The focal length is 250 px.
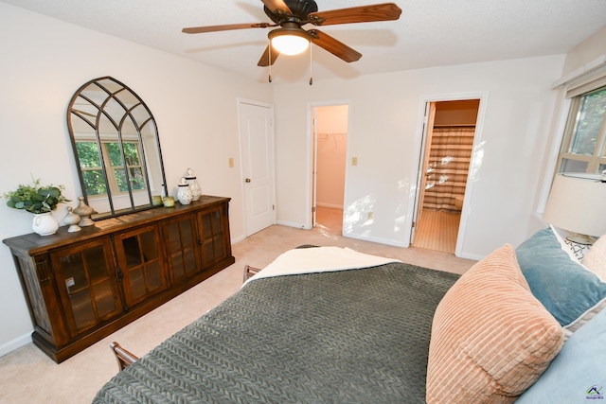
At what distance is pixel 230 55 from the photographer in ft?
8.80

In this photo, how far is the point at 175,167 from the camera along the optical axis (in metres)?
2.81

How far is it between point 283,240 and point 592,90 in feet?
11.8

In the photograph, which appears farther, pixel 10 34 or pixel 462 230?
pixel 462 230

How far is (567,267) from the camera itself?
0.95 m

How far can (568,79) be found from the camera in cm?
229

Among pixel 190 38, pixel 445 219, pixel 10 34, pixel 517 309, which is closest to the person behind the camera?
pixel 517 309

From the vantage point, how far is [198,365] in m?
0.98

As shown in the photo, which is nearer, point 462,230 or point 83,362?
point 83,362

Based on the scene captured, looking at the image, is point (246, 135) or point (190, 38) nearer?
point (190, 38)

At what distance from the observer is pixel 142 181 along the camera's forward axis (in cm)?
245

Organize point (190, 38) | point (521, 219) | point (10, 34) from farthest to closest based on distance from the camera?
point (521, 219), point (190, 38), point (10, 34)

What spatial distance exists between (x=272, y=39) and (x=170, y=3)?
0.89m

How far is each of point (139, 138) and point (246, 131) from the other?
156 centimetres

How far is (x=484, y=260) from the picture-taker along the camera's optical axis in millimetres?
1128

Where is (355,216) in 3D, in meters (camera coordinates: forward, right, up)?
(3.93, 0.82, -0.22)

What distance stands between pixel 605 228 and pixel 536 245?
465 millimetres

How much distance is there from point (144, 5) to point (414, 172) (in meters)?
3.21

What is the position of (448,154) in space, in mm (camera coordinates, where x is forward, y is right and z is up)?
(5426, 3116, 1015)

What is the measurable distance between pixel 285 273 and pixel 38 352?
6.20 ft

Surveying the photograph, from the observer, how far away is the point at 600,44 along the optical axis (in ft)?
6.48

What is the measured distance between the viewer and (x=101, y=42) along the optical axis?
2.11 meters

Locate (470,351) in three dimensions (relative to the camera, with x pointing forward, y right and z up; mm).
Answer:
(730, 482, -432)
